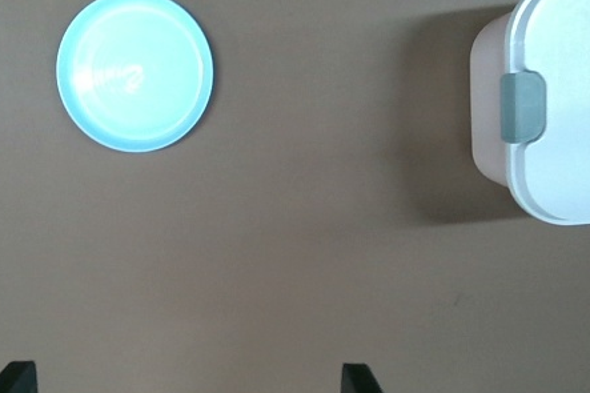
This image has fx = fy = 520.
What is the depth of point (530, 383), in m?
0.685
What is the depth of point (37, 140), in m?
0.640
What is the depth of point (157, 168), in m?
0.644
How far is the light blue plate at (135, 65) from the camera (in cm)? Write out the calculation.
Actual size ≈ 18.3 cm
Opposite edges: (57, 71), (212, 71)
Size in pixels = 212 − 57 = 155 px
Depth = focal length × actual size / size in pixels = 520 × 18.3 / 155 = 61.4 cm
